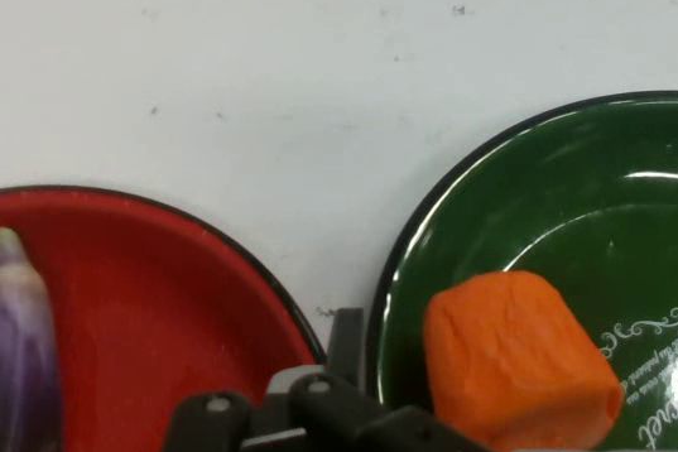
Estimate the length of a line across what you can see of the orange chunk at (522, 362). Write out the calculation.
Actual span ≈ 5.4 cm
Edge pixels: (426, 368), (605, 357)
Span in pixels = √((605 − 426)² + (368 − 357)²) = 179 px
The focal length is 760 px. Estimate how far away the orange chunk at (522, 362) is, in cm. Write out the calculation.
Distance = focal length × actual span ÷ span in pixels = 760 × 5.4 ÷ 179 = 22.9 cm
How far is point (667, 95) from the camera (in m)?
0.290
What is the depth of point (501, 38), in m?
0.349
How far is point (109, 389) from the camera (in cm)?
27.8
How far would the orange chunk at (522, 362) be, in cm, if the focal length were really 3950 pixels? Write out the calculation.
Distance = focal length × actual span ÷ span in pixels = 3950 × 5.4 ÷ 179 = 119.2 cm
